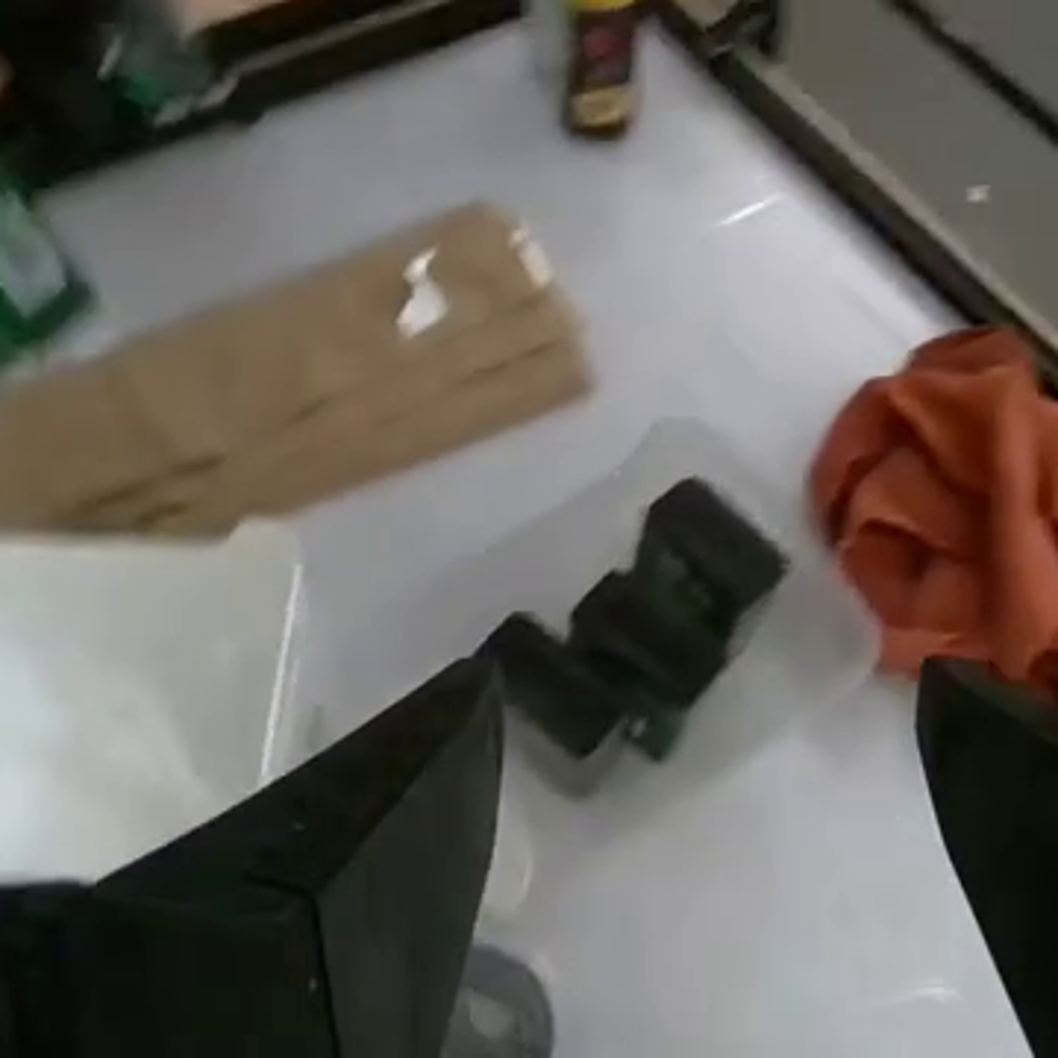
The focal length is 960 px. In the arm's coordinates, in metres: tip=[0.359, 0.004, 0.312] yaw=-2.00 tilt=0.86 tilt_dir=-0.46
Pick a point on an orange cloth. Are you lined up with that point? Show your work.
Orange cloth: at (1015, 553)
Going straight down, the gripper lands at: (628, 959)
Gap right in the image ≈ 0.165 m
Gap up in the image ≈ 0.157 m
Image right, in the arm's axes = (cos(yaw), sin(yaw)) = (cos(-2.00), sin(-2.00)) = (-0.416, -0.909)
Image up, in the arm's axes = (-sin(yaw), cos(yaw)) = (0.909, -0.416)
Move = gap right × image right + gap up × image up = 0.165 × (-0.416, -0.909) + 0.157 × (0.909, -0.416) = (0.074, -0.215) m
Target = tip + move = (0.359, 0.004) + (0.074, -0.215) = (0.433, -0.211) m
Distance to move = √(0.074² + (-0.215)²) = 0.227 m
Lined up (within 0.02 m)? 0.227 ≥ 0.02, so no
